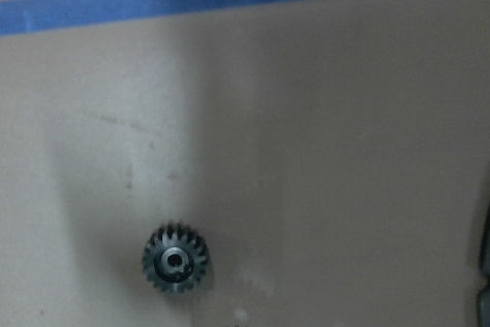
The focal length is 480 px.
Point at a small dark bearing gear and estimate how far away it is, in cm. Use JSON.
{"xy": [174, 259], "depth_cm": 16.3}
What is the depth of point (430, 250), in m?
0.167
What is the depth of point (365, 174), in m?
0.160
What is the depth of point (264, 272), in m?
0.171
